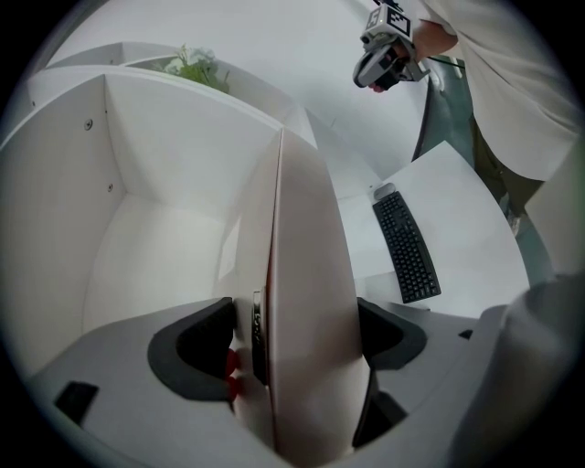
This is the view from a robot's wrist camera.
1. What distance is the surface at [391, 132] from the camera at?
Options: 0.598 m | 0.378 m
0.598 m
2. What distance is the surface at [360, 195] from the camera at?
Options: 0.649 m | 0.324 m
0.649 m
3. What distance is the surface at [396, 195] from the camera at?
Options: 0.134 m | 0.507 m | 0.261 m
0.507 m
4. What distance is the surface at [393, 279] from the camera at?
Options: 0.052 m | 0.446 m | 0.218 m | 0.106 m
0.446 m
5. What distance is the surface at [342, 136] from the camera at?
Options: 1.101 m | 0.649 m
0.649 m
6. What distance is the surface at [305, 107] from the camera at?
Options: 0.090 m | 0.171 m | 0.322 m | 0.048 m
0.322 m
